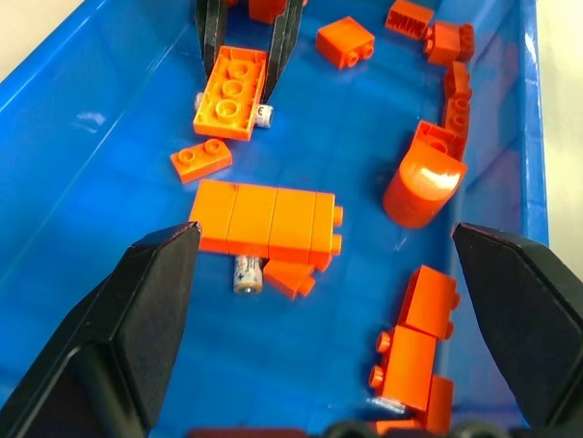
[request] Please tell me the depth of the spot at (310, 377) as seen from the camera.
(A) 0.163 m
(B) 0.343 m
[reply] (A)
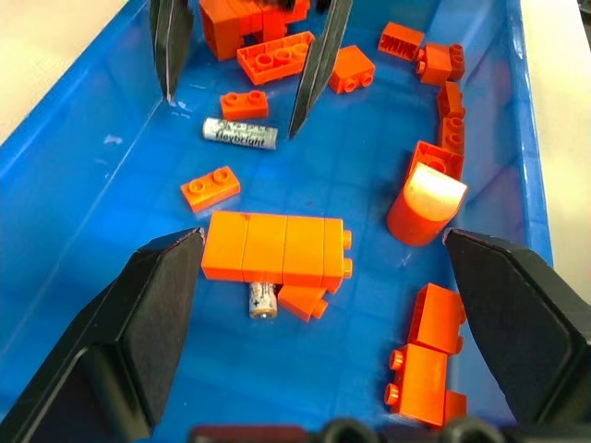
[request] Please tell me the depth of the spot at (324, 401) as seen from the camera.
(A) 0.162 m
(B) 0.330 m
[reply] (A)
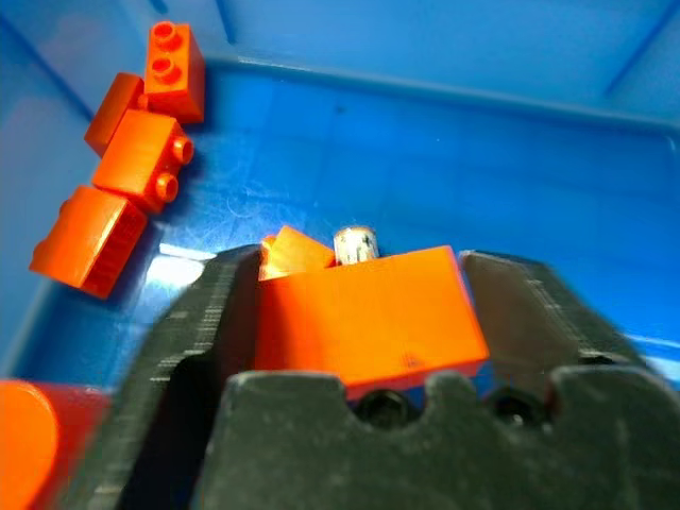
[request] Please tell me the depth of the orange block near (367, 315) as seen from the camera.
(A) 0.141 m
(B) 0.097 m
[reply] (B)
